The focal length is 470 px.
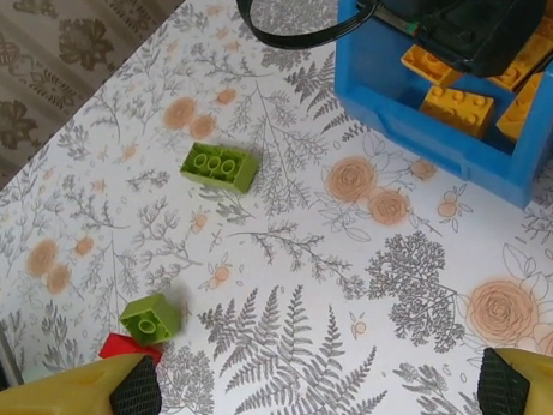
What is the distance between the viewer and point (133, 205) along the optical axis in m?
0.47

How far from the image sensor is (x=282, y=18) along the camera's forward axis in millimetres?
486

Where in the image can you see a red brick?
(124,349)

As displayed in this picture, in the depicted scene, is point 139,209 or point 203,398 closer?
point 203,398

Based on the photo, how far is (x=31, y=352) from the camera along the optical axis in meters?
0.45

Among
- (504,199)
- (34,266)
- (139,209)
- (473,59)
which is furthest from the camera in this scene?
(34,266)

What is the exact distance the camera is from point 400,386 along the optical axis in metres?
0.29

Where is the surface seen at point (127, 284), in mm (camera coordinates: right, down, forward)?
(-131, 68, 427)

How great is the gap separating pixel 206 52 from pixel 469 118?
312mm

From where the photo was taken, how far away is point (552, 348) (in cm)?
26.1

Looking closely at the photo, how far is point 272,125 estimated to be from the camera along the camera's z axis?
430 mm

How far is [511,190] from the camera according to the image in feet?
0.87

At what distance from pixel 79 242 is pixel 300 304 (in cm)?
25.3

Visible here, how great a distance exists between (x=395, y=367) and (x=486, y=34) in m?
0.20

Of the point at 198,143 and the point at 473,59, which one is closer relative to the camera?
the point at 473,59

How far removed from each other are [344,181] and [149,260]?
189 millimetres

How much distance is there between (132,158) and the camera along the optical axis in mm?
497

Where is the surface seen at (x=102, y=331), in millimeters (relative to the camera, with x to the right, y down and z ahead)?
(-149, 107, 418)
